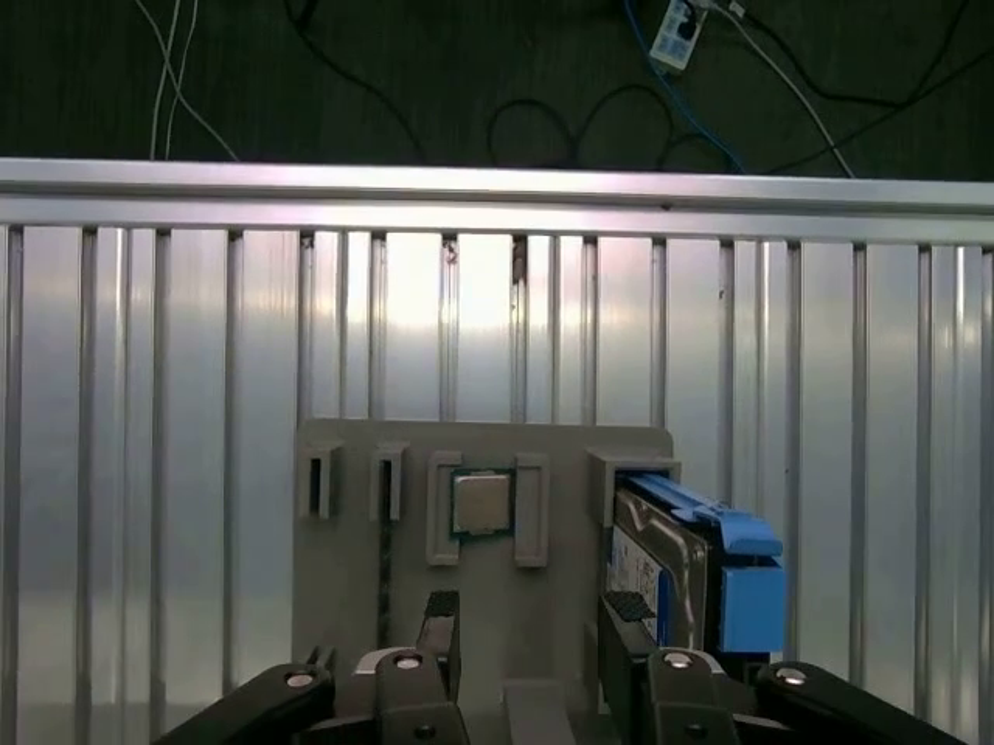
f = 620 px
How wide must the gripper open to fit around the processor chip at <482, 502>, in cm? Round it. 3 centimetres
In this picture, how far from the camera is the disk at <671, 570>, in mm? 222 millimetres
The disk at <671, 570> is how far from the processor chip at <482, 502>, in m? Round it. 0.13 metres
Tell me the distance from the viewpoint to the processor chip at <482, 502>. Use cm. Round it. 33 centimetres
